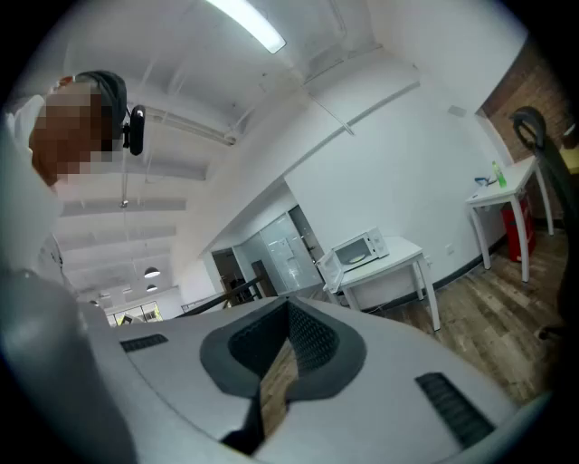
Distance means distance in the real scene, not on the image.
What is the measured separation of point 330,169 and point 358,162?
332 mm

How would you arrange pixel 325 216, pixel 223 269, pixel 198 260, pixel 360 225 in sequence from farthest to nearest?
pixel 223 269 → pixel 198 260 → pixel 325 216 → pixel 360 225

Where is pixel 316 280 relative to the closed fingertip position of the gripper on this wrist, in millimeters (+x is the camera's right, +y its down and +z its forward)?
(780, 1332, 3729)

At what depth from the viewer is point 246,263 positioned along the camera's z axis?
16.158 feet

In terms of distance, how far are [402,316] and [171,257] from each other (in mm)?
7153

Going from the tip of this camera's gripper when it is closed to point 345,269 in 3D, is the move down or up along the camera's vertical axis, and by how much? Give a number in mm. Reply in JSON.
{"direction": "down", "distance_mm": 280}

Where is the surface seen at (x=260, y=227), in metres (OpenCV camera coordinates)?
(-0.988, -0.196, 4.519)

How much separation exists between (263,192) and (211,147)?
1564 millimetres

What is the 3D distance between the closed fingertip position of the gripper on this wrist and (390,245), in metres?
1.440

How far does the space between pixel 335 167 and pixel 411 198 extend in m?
0.904

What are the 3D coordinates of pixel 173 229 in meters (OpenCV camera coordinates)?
(-3.976, -0.109, 3.863)

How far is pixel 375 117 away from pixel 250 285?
2.836 metres

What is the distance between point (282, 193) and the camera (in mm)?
3460

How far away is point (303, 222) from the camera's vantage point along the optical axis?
153.75 inches

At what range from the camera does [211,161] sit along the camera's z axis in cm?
254.6

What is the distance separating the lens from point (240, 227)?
459.5 centimetres

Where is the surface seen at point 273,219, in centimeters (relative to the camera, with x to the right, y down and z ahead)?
(-50.2, -41.2, 427.0)

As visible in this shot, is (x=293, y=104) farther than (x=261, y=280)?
No

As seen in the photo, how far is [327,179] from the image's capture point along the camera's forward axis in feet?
5.046

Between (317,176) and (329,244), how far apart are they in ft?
2.762

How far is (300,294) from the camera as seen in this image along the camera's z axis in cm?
378.0

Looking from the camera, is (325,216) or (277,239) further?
(277,239)

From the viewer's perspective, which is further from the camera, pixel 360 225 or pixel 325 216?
pixel 325 216

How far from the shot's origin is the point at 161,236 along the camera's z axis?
136.38 inches

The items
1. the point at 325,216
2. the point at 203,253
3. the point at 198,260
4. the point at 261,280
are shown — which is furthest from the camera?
the point at 198,260

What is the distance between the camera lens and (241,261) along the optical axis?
480.4 cm

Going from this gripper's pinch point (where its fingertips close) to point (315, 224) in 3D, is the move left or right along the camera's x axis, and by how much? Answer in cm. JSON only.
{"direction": "right", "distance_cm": 32.5}
